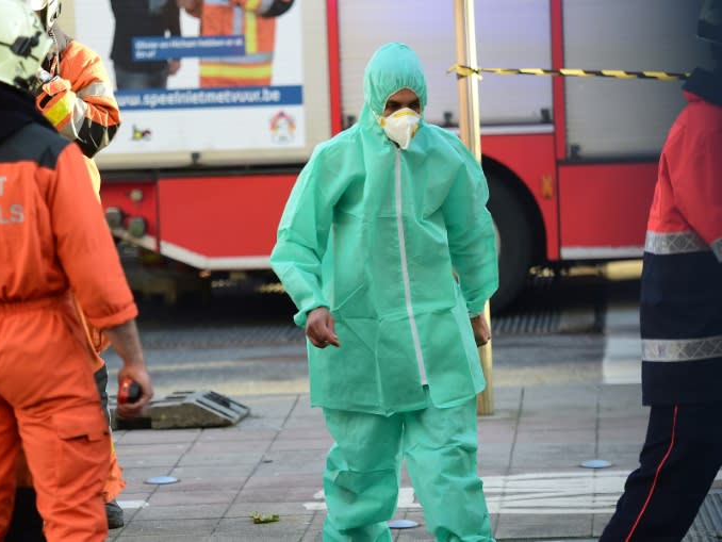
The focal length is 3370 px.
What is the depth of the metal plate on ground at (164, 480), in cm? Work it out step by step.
Opposite edges: (145, 481), (179, 480)
True size ≈ 13.5 cm
Size in pixels = sqrt((179 - 145)^2 + (481 - 480)^2) = 34 px
Distance = focal length * true size / size in pixels = 3370 * 13.5 / 34 = 1338.1 cm
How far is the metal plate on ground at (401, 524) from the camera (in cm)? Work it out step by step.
Opposite edges: (388, 525), (418, 523)
True size ≈ 10.5 cm
Size in pixels = sqrt((418 - 388)^2 + (525 - 523)^2) = 30 px
Distance = focal length * true size / size in pixels = 3370 * 10.5 / 30 = 1179.5 cm
